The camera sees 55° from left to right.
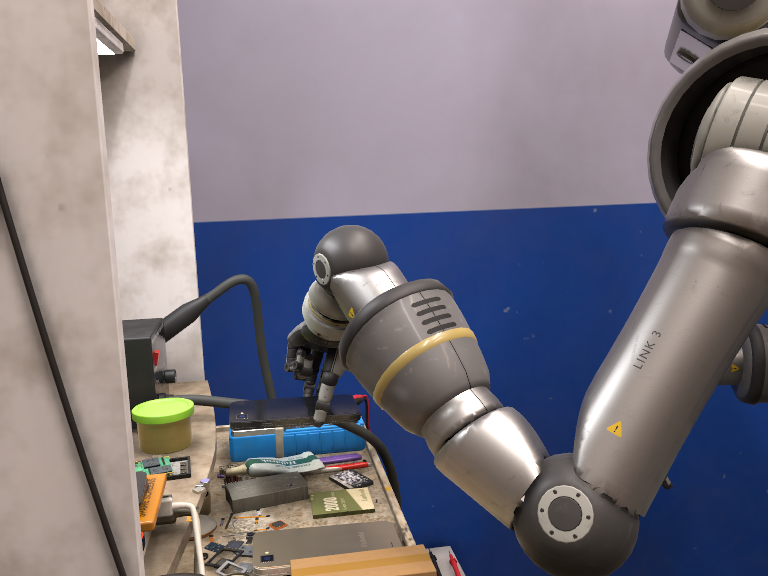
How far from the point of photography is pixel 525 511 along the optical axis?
0.550 metres

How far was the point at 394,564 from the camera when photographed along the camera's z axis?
600mm

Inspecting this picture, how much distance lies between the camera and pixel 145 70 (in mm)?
1001

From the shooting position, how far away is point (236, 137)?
1259 millimetres

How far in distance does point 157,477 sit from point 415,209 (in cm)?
81.1

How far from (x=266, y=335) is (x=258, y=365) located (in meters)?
0.057

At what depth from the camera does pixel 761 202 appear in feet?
1.762

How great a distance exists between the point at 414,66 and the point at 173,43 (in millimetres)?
451

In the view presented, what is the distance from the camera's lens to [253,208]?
128.2 centimetres

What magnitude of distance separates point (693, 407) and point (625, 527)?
4.00 inches

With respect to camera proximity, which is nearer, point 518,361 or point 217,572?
point 217,572

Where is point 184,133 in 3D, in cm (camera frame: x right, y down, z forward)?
(-27.8, -21.5, 102.2)

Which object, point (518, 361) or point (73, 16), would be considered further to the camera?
point (518, 361)

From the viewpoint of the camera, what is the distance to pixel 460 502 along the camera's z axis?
56.44 inches

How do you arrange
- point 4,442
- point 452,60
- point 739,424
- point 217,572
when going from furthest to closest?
point 739,424 → point 452,60 → point 217,572 → point 4,442

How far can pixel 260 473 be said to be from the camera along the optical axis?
0.878 metres

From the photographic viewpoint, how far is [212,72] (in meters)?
1.237

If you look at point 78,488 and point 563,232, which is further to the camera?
point 563,232

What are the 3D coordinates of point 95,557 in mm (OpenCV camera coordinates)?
(-196, 183, 498)

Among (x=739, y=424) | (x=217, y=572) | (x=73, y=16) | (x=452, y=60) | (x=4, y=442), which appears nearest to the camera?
(x=73, y=16)

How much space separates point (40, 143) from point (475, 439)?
374 millimetres

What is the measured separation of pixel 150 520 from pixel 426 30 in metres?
1.001

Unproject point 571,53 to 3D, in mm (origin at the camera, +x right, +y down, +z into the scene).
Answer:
(341, -427, 1336)
